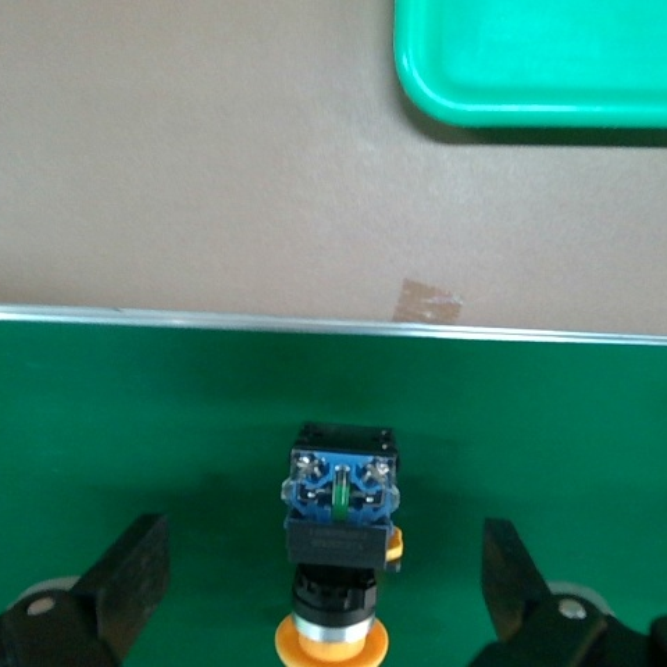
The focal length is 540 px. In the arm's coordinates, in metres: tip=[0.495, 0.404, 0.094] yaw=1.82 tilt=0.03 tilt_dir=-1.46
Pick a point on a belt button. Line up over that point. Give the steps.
Belt button: pixel (339, 507)
Spot straight below the gripper: (330, 531)
Gap right in the picture: about 0.004 m
Gap up in the picture: about 0.015 m
Picture right, in the arm's axes = (cos(yaw), sin(yaw)) = (cos(1.82), sin(1.82)) = (-0.247, 0.969)
Picture up, in the arm's axes = (-sin(yaw), cos(yaw)) = (-0.969, -0.247)
Move = gap right * picture right + gap up * picture up = 0.004 * (-0.247, 0.969) + 0.015 * (-0.969, -0.247) = (-0.016, 0.000) m
Goal = tip + move = (0.495, 0.404) + (-0.016, 0.000) = (0.479, 0.404) m
Distance to move = sqrt((-0.016)^2 + 0.000^2) = 0.016 m
Lined up already (within 0.02 m)? 0.016 < 0.02, so yes
